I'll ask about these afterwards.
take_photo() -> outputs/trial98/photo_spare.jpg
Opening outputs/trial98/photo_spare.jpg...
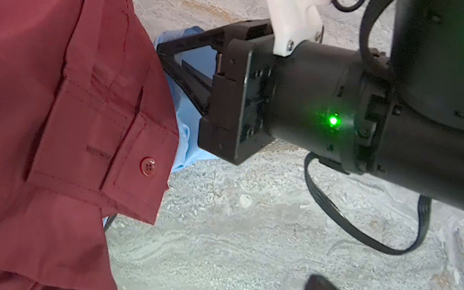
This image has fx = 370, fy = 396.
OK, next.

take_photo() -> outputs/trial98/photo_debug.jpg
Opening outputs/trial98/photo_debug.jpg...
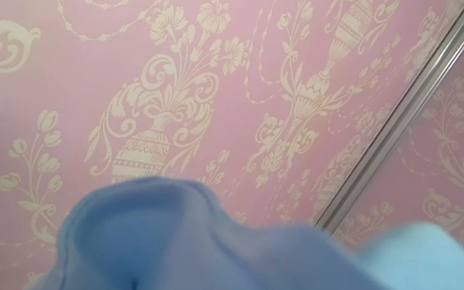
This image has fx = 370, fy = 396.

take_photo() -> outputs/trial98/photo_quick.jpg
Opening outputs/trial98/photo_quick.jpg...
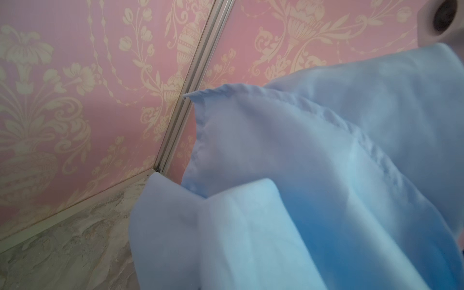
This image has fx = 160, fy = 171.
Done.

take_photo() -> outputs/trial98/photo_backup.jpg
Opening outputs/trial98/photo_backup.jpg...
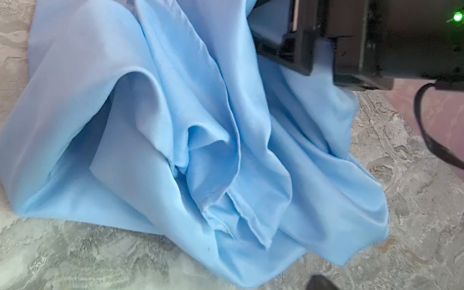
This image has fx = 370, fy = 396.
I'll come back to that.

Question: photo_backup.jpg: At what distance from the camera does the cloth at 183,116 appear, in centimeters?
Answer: 21.0

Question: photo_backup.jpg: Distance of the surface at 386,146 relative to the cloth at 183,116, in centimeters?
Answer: 38.2

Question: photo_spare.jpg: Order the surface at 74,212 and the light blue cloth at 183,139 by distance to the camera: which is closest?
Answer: surface at 74,212

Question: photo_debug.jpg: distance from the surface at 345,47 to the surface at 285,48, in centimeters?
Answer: 14.9

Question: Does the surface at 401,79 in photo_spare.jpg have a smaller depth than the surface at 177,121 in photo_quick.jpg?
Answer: yes

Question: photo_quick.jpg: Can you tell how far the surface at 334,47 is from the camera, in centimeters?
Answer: 36.6

